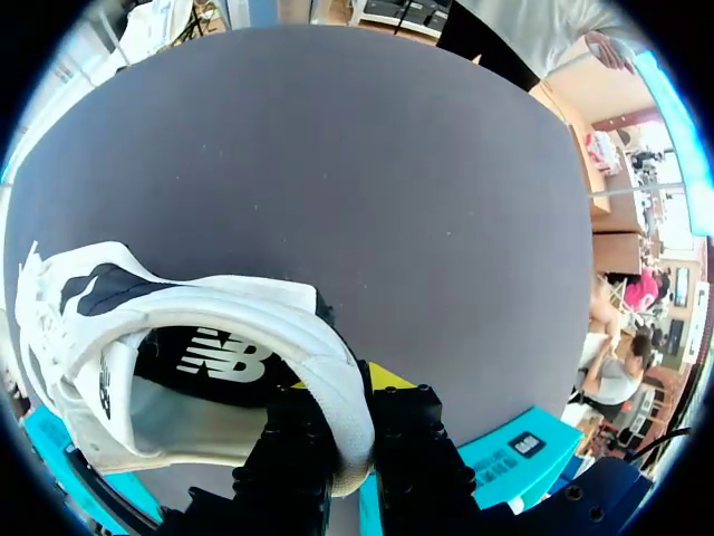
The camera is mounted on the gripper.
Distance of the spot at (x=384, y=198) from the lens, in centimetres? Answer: 22.4 centimetres.
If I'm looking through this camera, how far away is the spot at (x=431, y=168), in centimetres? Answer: 23.5 centimetres.
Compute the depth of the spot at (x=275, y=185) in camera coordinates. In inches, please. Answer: 7.9 inches.
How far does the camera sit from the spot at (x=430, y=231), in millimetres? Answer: 236 millimetres.
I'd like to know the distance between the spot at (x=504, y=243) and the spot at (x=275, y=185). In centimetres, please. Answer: 28.1 centimetres.
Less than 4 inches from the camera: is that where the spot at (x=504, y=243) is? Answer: Nope.
